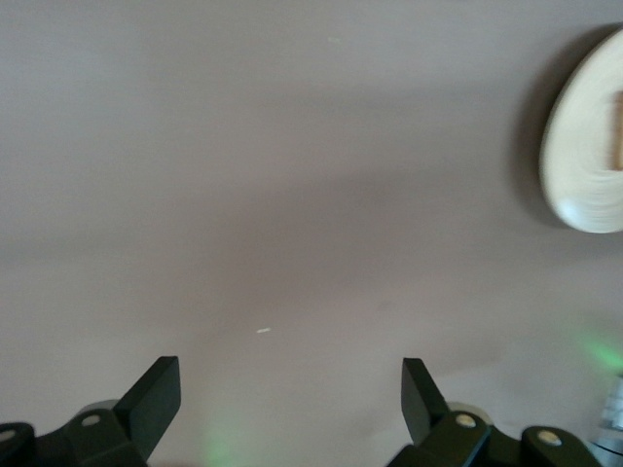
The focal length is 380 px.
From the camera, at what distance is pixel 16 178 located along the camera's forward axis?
39.9 cm

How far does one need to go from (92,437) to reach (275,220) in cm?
40.1

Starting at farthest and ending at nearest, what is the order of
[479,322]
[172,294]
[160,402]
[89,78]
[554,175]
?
[479,322] → [554,175] → [172,294] → [89,78] → [160,402]

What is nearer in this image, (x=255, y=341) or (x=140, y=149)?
(x=140, y=149)

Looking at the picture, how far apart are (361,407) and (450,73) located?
546 mm

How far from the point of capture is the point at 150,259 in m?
0.469

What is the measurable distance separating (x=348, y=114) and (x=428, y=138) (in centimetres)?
11.9

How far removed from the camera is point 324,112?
45.4cm

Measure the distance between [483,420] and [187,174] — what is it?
409 mm

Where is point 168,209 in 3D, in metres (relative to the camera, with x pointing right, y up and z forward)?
(-0.175, 0.034, 0.451)

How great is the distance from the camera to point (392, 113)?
475 millimetres

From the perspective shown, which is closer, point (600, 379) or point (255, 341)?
point (255, 341)

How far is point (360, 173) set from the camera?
49.5 centimetres

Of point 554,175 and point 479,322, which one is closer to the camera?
point 554,175

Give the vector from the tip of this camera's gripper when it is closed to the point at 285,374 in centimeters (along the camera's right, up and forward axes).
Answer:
(-3.5, -15.2, 42.7)

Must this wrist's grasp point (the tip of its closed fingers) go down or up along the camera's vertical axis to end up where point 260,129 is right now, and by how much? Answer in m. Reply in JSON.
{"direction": "up", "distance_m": 0.189}

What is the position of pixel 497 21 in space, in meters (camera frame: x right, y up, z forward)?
(0.227, 0.268, 0.463)

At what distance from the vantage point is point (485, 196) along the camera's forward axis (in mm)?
557

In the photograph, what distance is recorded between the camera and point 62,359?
492mm

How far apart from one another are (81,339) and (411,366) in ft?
1.619

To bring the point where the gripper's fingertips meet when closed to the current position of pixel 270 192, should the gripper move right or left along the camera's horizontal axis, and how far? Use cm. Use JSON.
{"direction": "left", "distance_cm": 4.5}

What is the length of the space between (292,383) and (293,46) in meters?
0.484

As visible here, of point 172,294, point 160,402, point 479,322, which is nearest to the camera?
point 160,402

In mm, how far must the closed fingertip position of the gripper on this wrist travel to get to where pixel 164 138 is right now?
347

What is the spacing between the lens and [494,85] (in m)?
0.494

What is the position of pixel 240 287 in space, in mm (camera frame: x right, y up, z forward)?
(-101, -68, 516)

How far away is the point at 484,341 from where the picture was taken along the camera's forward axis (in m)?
0.673
